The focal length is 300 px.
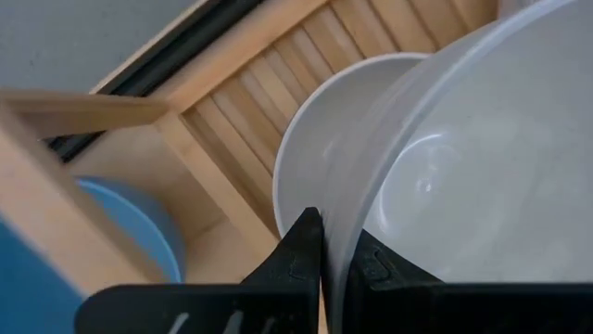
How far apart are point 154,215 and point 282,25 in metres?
0.17

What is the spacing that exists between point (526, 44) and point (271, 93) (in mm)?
174

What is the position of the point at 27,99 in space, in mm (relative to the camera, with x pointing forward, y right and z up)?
(102, -93, 24)

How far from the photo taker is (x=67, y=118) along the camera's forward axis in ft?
0.41

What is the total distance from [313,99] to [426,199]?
77 mm

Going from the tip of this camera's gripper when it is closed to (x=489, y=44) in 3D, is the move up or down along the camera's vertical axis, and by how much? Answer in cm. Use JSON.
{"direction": "up", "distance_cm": 4.7}

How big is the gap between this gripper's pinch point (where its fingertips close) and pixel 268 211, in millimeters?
157

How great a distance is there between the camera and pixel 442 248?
14.7 cm

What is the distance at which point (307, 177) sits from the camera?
19.1cm

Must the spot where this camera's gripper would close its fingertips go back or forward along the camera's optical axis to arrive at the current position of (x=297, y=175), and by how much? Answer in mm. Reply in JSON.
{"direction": "forward", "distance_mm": 75}

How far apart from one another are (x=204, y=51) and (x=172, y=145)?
0.08 meters

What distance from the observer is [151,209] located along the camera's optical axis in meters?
0.21

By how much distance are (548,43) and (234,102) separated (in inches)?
7.78

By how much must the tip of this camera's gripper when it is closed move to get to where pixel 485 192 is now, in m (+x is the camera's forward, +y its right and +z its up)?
(0.034, 0.080, 0.008)

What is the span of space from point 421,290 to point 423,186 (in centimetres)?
11.2

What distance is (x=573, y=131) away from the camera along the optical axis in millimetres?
126

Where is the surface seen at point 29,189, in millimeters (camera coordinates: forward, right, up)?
(90, -81, -6)

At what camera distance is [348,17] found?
23.3cm

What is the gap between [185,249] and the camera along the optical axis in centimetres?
26.4

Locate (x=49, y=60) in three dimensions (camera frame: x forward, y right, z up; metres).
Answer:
(0.237, -0.199, 0.087)

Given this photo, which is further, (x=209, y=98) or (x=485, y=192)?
(x=209, y=98)

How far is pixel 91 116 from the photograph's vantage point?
140 mm

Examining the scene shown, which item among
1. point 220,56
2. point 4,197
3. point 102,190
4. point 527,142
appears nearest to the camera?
point 4,197

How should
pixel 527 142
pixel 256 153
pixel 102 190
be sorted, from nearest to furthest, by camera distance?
pixel 527 142 < pixel 102 190 < pixel 256 153

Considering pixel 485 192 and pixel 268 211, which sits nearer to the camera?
pixel 485 192

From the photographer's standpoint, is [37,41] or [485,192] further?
[37,41]

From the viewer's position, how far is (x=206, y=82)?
22.8 centimetres
